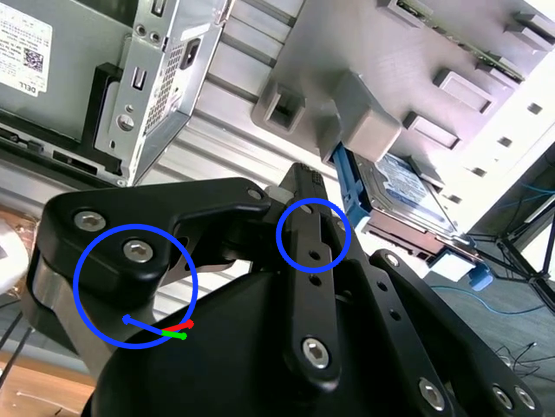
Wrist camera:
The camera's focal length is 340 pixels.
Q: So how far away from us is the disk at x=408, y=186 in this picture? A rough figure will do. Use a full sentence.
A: Measured from the camera, the disk at x=408, y=186 is 30 centimeters away.
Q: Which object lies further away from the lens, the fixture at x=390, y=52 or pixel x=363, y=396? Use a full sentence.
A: Comparing the fixture at x=390, y=52 with pixel x=363, y=396, the object at greater depth is the fixture at x=390, y=52.
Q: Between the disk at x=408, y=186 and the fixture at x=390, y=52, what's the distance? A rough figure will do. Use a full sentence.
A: The fixture at x=390, y=52 lies at a distance from the disk at x=408, y=186 of about 13 centimeters.
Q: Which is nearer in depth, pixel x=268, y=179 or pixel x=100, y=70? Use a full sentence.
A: Depth-wise, of pixel x=268, y=179 and pixel x=100, y=70, the nearer is pixel x=100, y=70.
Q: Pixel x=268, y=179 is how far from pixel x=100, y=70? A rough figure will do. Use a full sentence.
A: distance from pixel x=100, y=70 to pixel x=268, y=179 is roughly 24 centimeters
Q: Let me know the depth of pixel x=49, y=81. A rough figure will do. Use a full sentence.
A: The camera is separated from pixel x=49, y=81 by 19 centimeters.
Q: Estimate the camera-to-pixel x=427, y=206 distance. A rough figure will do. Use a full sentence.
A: Measured from the camera, pixel x=427, y=206 is 28 centimeters away.
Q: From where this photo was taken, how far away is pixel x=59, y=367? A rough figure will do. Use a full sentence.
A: The distance between the lens and pixel x=59, y=367 is 84 centimeters.
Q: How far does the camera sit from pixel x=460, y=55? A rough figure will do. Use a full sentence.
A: The camera is separated from pixel x=460, y=55 by 31 centimeters.
